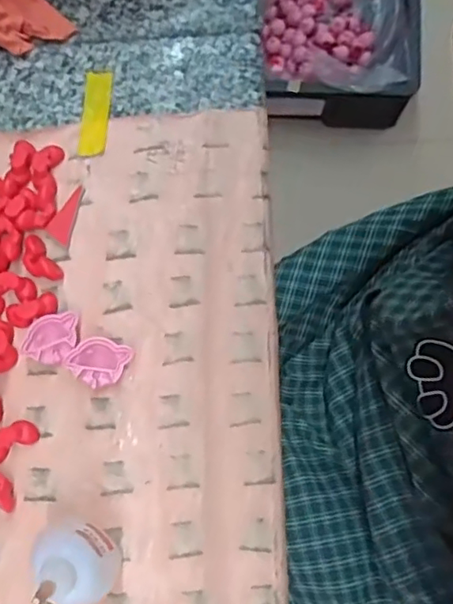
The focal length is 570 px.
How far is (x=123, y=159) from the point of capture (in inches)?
14.26

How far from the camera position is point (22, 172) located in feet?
1.139

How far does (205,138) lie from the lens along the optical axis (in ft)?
1.206

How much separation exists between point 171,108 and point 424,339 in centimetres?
21.1

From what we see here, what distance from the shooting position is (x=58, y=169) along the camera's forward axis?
13.99 inches

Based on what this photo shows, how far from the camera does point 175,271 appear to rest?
34.3cm

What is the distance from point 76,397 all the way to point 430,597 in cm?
25.0

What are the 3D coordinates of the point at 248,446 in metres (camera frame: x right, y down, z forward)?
(0.010, 0.083, 0.322)

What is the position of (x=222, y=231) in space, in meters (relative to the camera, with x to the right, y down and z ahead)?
(-0.006, -0.041, 0.355)

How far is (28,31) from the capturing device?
387 mm

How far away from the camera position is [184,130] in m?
0.369

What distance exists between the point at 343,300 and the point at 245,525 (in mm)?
209

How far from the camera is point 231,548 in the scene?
30.6cm

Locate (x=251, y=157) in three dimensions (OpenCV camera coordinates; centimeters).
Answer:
(1.2, -8.8, 37.0)

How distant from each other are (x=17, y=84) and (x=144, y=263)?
6.27 inches

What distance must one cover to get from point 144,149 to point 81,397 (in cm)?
16.1

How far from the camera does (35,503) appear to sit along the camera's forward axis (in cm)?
30.2

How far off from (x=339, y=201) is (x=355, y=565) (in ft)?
3.142
